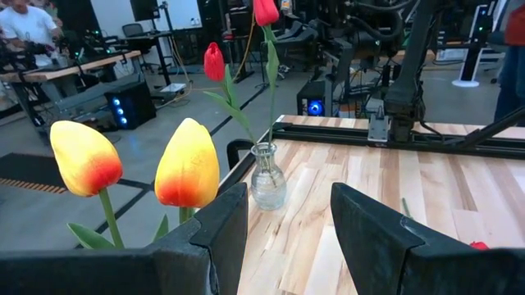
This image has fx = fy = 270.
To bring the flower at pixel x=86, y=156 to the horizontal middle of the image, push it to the right.
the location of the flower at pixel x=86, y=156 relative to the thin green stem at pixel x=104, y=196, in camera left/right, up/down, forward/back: 0.004 m left, 0.024 m up and 0.009 m back
